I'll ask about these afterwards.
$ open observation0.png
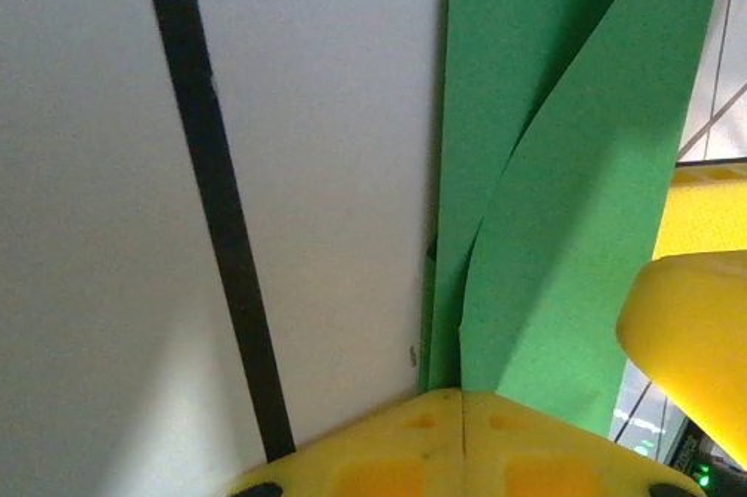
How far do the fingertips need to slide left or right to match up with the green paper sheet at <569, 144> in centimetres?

1.9cm right

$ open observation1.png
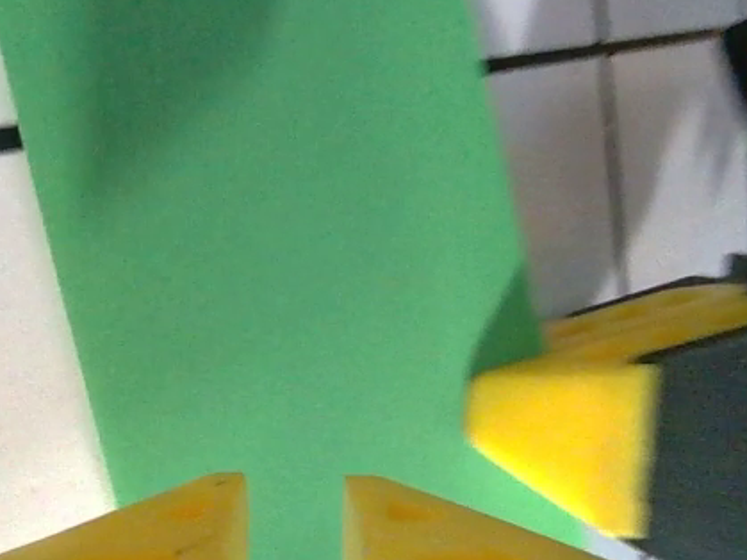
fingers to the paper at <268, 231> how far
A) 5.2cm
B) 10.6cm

A

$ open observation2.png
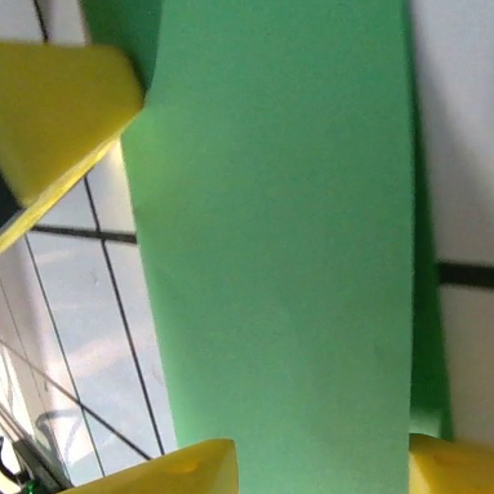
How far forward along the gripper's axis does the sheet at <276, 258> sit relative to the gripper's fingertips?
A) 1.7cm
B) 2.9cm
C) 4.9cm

B

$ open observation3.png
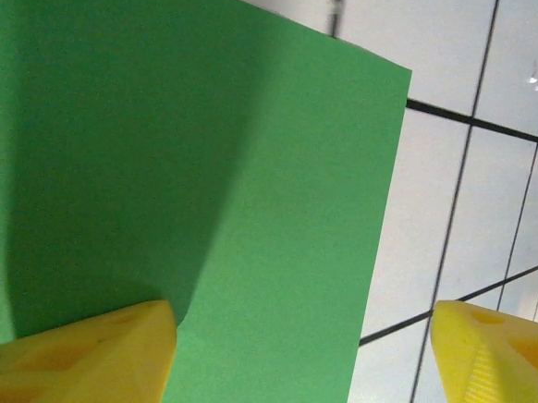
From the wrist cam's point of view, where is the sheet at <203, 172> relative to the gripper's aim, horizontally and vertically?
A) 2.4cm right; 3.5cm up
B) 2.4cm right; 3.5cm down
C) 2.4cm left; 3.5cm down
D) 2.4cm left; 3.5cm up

D

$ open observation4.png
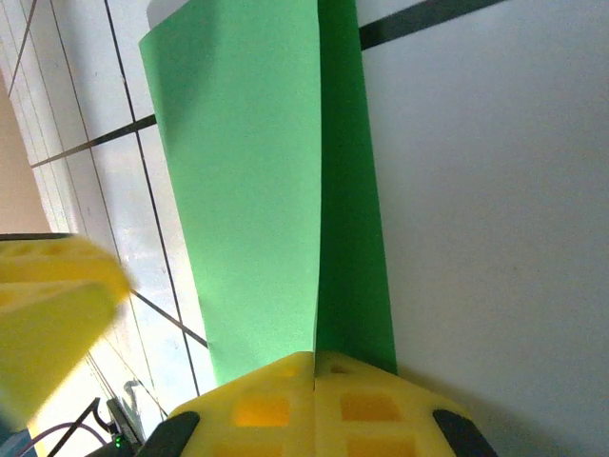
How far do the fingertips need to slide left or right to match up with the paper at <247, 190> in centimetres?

1.8cm left

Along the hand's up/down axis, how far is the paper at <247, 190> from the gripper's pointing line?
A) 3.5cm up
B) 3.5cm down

A

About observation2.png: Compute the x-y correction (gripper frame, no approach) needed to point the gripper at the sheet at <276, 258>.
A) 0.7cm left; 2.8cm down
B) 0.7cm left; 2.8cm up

B

